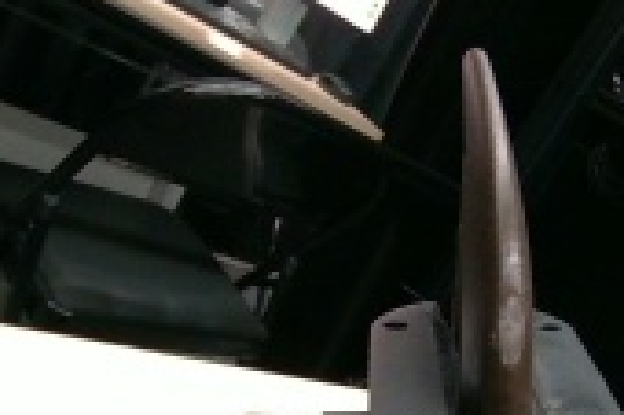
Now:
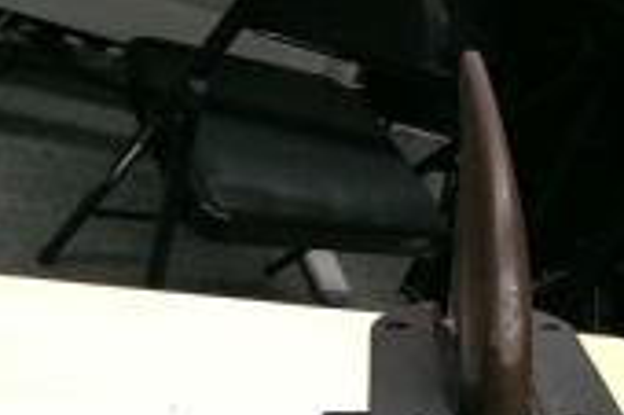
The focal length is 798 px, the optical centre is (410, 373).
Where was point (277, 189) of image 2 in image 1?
[115, 292]
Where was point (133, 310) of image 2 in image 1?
[46, 346]
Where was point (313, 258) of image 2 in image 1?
hidden
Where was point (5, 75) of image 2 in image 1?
out of view
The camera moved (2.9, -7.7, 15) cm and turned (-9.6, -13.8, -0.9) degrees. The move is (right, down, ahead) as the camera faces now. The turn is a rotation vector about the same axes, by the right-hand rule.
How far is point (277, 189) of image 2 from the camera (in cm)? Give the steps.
Match in image 1: (115, 292)
Lens distortion: small
With the camera's turn undone = (115, 292) rotated by (9.6, 13.8, 0.9) degrees = (316, 158)
Disparity in x = 316 - 277 = 39 px
Pixels from centre = 316 - 410 = -94 px
Depth = (focal length * move right - pixels from centre * move ahead) / disparity = (798 * 2.9 - (-94) * 15) / 39 = (2314.2 - (-1410)) / 39 = 3724.2 / 39 = 95.5 cm
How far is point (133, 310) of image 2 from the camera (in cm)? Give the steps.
Match in image 1: (46, 346)
Lens distortion: small
With the camera's turn undone = (46, 346) rotated by (9.6, 13.8, 0.9) degrees = (256, 213)
Disparity in x = 256 - 133 = 123 px
Pixels from centre = 256 - 410 = -154 px
Depth = (focal length * move right - pixels from centre * move ahead) / disparity = (798 * 2.9 - (-154) * 15) / 123 = (2314.2 - (-2310)) / 123 = 4624.2 / 123 = 37.6 cm
